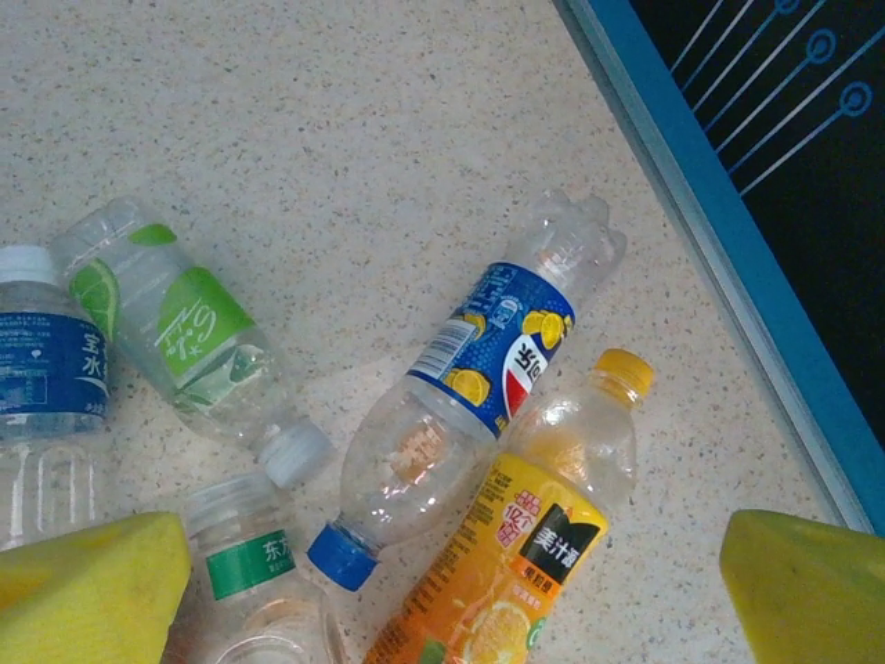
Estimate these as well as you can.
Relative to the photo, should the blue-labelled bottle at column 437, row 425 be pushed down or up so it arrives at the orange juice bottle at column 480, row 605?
Down.
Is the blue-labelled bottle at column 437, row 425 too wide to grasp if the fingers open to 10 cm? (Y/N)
N.
